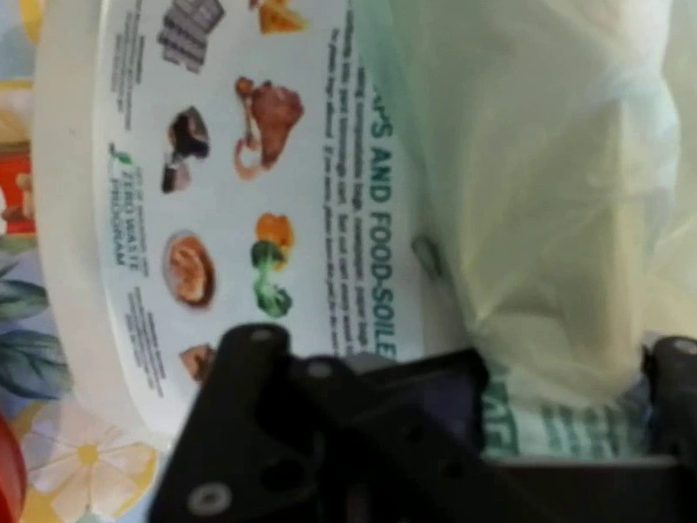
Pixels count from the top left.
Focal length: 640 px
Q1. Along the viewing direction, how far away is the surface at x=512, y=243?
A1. 0.121 meters

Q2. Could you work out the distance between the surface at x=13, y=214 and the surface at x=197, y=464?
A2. 0.238 meters

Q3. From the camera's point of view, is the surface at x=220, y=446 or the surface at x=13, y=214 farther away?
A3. The surface at x=13, y=214

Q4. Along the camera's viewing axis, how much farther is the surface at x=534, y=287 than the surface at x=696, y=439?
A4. 0.031 meters

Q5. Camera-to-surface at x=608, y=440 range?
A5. 0.113 meters

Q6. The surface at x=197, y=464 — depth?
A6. 0.096 meters

